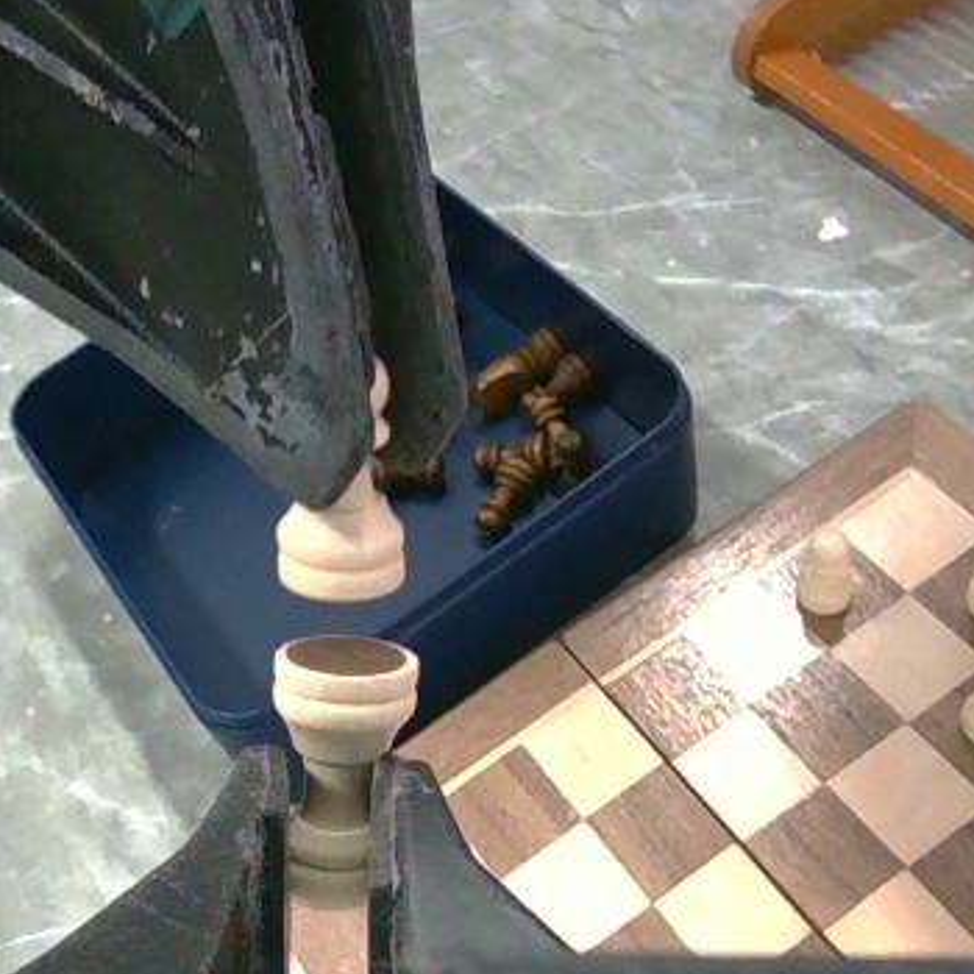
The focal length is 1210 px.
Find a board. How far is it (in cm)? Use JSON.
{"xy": [724, 786], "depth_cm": 33.8}
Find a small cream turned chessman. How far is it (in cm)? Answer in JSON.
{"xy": [346, 674], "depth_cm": 13.8}
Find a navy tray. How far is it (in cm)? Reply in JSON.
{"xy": [165, 502], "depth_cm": 47.7}
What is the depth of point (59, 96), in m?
0.126
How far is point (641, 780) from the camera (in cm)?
34.5
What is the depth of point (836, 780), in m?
0.331
